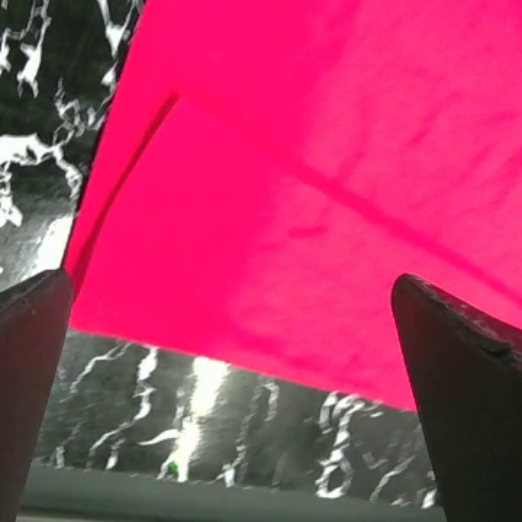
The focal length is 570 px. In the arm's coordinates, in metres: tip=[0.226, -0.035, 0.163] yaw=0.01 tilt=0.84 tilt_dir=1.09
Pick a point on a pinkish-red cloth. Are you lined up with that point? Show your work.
Pinkish-red cloth: pixel (399, 105)
Where the gripper would land if it went straight down: (92, 208)
Gap right in the image ≈ 0.196 m
Gap up in the image ≈ 0.057 m
Image right, in the arm's axes = (cos(yaw), sin(yaw)) = (cos(0.01), sin(0.01)) = (1.000, 0.010)
Image up, in the arm's axes = (-sin(yaw), cos(yaw)) = (-0.010, 1.000)
Move = gap right × image right + gap up × image up = 0.196 × (1.000, 0.010) + 0.057 × (-0.010, 1.000) = (0.195, 0.059) m
Target = tip + move = (0.226, -0.035) + (0.195, 0.059) = (0.421, 0.024) m
Distance to move = √(0.195² + 0.059²) = 0.204 m
Lined up (within 0.02 m)? 0.204 ≥ 0.02, so no
